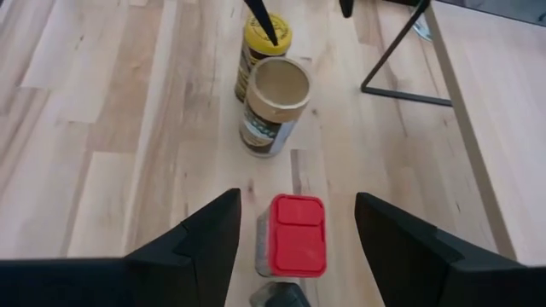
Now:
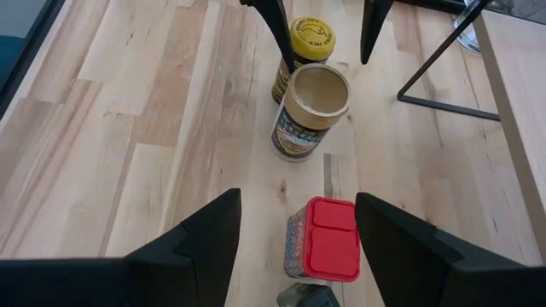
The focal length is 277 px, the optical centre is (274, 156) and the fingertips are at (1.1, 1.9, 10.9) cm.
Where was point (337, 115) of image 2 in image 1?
[299, 107]
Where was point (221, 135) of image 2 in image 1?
[184, 137]
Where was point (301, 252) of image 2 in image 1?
[268, 251]
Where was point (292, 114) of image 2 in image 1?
[255, 109]
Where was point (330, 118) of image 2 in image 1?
[293, 111]
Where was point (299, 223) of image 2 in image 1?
[266, 221]
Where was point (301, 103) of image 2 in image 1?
[263, 97]
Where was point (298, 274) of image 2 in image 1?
[268, 273]
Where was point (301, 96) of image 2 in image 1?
[262, 91]
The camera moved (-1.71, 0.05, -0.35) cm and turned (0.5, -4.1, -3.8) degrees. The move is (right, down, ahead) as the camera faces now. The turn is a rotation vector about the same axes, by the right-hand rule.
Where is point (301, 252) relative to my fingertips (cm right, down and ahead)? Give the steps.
Same point in image 1: (268, 251)
Lens distortion: small
Without the rotation = (268, 251) rotated by (-0.5, 4.1, 3.8) degrees = (281, 254)
Disparity in x = 281 - 301 = -20 px
Pixels from centre = 281 - 274 = 7 px
Depth = (focal length * move right - pixels from centre * move ahead) / disparity = (277 * (-1.71) - 7 * (-0.35)) / (-20) = (-473.67 - (-2.45)) / (-20) = -471.22 / (-20) = 23.6 cm
Right of the camera = (x - centre x) * depth / focal length = (301 - 274) * 23.6 / 277 = 2.3 cm
Down from the camera = (y - centre y) * depth / focal length = (252 - 156) * 23.6 / 277 = 8.2 cm
From the fingertips = (right, down, depth) - fingertips = (2.3, 8.2, 23.6) - (1.1, 1.9, 10.9) = (1.2, 6.3, 12.7) cm
Would the fingertips close on that exact spot? no
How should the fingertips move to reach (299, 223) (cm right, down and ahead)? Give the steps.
Same point in image 1: (266, 221)
Lens distortion: small
Without the rotation = (266, 221) rotated by (-0.5, 4.1, 3.8) degrees = (281, 224)
Disparity in x = 281 - 299 = -18 px
Pixels from centre = 281 - 274 = 7 px
Depth = (focal length * move right - pixels from centre * move ahead) / disparity = (277 * (-1.71) - 7 * (-0.35)) / (-18) = (-473.67 - (-2.45)) / (-18) = -471.22 / (-18) = 26.2 cm
Right of the camera = (x - centre x) * depth / focal length = (299 - 274) * 26.2 / 277 = 2.4 cm
Down from the camera = (y - centre y) * depth / focal length = (223 - 156) * 26.2 / 277 = 6.3 cm
From the fingertips = (right, down, depth) - fingertips = (2.4, 6.3, 26.2) - (1.1, 1.9, 10.9) = (1.3, 4.4, 15.3) cm
Would the fingertips close on that exact spot? no
